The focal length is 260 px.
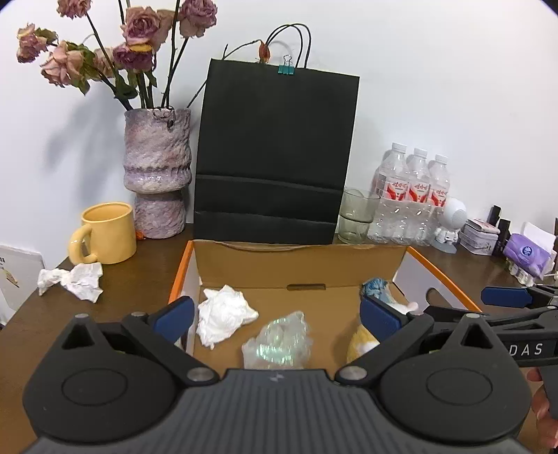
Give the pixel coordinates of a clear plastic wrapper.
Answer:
(279, 344)

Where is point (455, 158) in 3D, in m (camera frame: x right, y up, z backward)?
(0.465, 0.195, -0.542)

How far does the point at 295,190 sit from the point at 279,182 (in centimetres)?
3.0

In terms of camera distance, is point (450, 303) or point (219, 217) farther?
point (219, 217)

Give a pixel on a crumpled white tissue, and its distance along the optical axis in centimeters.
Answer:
(224, 314), 26.7 centimeters

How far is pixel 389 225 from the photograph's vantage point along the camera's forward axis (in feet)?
1.82

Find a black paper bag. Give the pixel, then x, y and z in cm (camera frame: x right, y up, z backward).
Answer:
(275,156), at (-0.2, 12.6, -41.6)

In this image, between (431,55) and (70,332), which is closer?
(70,332)

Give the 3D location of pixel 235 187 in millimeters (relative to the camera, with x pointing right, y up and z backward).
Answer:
(-70, 78, -430)

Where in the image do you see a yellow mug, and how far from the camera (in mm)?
[104,234], 338 mm

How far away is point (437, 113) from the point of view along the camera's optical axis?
19.39 inches

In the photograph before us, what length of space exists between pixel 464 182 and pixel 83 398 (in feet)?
2.60

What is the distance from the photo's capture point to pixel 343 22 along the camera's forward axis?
403mm

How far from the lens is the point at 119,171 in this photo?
50.7 cm

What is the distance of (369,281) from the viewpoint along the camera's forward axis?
1.223 ft

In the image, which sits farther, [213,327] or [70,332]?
[213,327]

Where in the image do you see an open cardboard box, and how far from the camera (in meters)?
(299, 268), 0.360 meters

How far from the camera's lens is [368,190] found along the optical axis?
0.57 meters

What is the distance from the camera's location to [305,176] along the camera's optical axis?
42.9 cm

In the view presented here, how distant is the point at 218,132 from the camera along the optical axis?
1.289 ft

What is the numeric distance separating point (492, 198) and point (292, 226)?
0.66 metres

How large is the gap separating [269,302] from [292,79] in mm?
348
